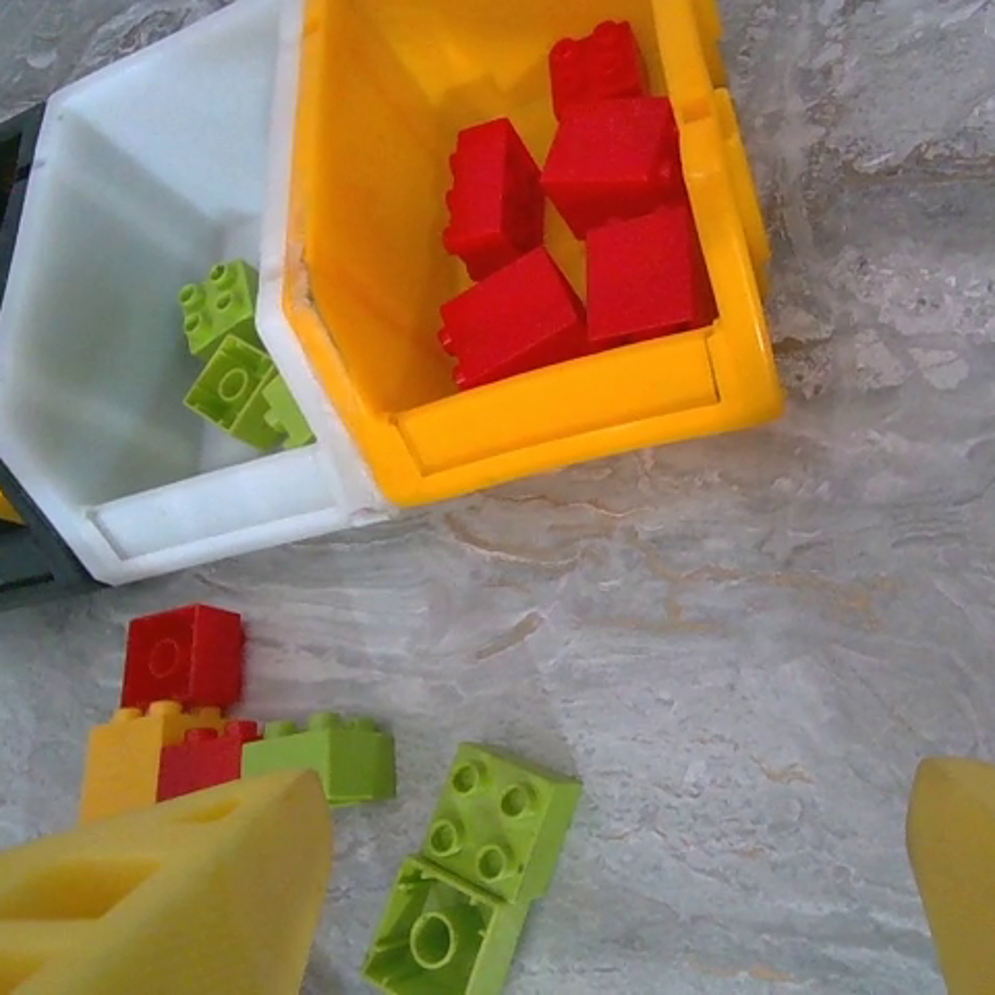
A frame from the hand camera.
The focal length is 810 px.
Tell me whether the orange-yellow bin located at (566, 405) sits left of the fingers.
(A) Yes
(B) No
(A)
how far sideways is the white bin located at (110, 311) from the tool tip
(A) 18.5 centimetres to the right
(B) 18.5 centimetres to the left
(B)
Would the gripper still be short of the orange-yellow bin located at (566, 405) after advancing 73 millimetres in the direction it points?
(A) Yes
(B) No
(A)
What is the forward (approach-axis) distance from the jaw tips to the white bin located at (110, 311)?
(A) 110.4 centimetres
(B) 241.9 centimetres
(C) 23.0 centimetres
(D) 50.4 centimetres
(C)
